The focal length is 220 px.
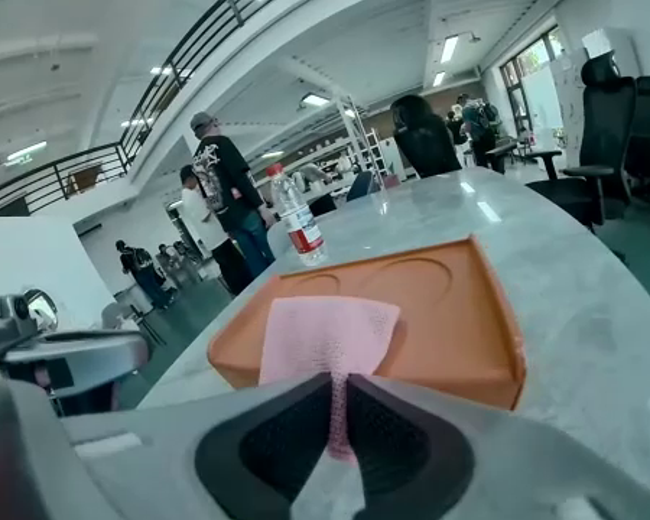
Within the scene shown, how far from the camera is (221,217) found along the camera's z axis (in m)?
1.549

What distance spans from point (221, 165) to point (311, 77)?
277.5 centimetres

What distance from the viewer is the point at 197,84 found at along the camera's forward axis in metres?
2.169

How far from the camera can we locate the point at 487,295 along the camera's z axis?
116mm

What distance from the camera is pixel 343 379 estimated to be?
0.336 ft

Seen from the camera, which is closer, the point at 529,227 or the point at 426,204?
the point at 529,227

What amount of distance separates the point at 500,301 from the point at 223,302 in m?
3.223

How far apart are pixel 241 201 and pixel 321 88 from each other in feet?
11.689

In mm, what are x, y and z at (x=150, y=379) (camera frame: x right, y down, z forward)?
(-1879, 1243, 1824)

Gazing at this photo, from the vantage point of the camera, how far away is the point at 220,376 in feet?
0.886

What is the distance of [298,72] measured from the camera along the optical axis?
263.2 cm

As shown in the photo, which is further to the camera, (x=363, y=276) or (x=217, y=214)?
(x=217, y=214)

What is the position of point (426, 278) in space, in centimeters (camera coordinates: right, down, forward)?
(8.3, 1.4, 16.6)

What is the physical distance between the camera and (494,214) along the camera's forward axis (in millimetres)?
343

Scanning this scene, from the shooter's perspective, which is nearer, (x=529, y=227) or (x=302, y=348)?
(x=302, y=348)

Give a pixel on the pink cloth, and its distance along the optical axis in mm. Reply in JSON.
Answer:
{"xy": [327, 331], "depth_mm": 126}

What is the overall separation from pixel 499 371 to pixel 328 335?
93mm

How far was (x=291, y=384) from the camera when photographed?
8.8 cm
